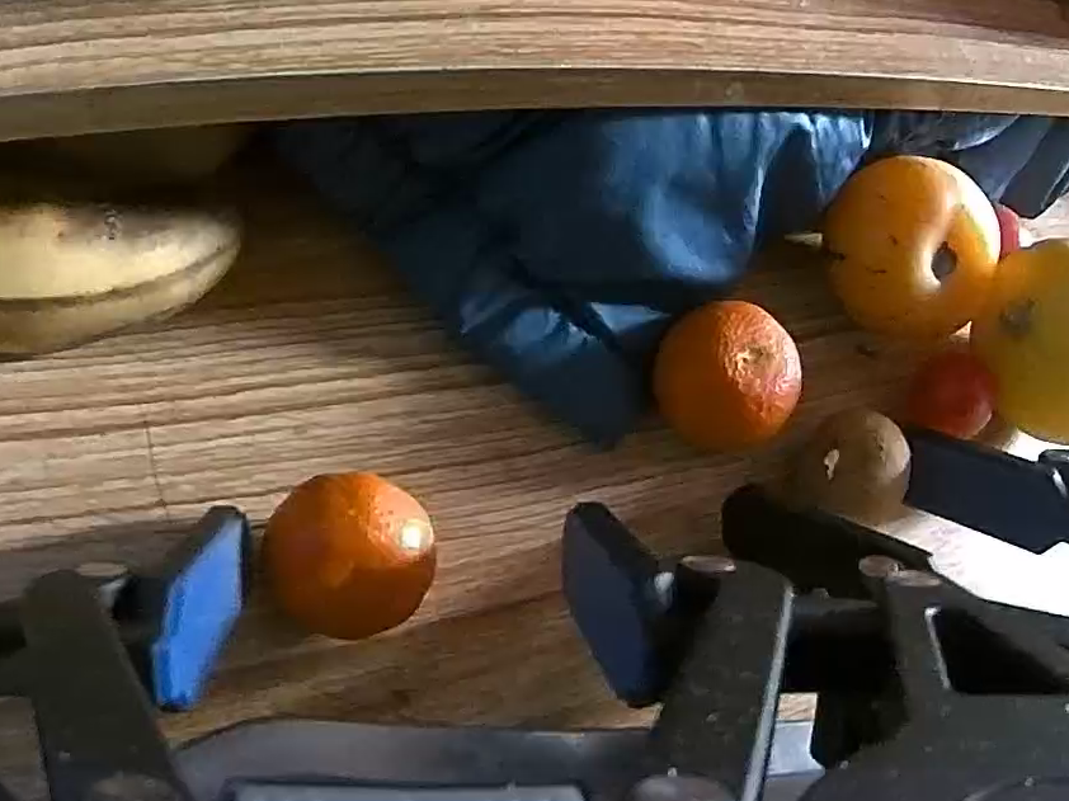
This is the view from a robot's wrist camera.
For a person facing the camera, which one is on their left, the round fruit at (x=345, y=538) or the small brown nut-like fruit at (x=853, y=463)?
the small brown nut-like fruit

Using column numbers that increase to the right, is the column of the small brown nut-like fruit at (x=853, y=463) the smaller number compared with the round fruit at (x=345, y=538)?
no

